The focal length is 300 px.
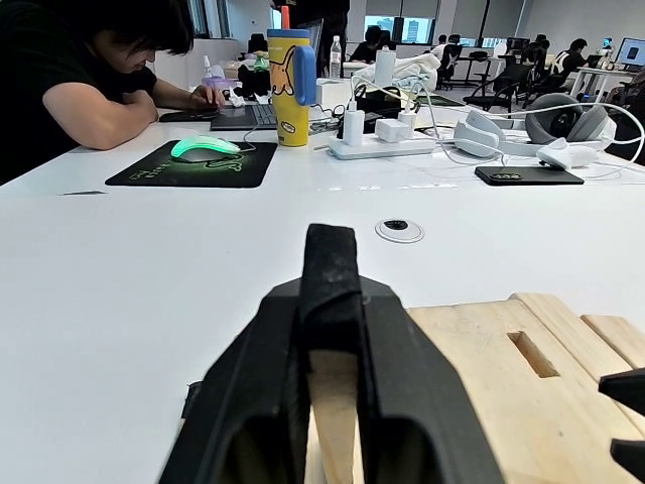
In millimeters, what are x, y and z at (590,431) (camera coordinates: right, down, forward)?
(133, 85, 154)

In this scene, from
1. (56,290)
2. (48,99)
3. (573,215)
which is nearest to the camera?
(56,290)

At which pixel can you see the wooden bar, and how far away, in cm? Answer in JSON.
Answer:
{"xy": [332, 398], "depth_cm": 7.7}

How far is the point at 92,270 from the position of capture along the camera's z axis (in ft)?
0.967

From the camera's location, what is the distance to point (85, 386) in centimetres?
19.5

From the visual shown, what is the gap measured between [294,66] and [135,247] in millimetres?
471

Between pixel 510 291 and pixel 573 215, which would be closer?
pixel 510 291

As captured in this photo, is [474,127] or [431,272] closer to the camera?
[431,272]

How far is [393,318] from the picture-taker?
0.068 meters

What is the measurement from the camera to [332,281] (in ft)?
0.236

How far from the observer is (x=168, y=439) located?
16.9cm

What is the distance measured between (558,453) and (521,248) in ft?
0.816

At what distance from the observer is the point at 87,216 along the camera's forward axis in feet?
1.261

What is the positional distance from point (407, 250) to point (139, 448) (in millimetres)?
280

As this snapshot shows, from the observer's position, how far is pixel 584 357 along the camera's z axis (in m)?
0.193

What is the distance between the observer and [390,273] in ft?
0.987

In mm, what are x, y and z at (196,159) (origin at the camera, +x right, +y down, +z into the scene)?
(-254, -201, 585)

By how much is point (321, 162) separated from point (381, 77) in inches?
38.43
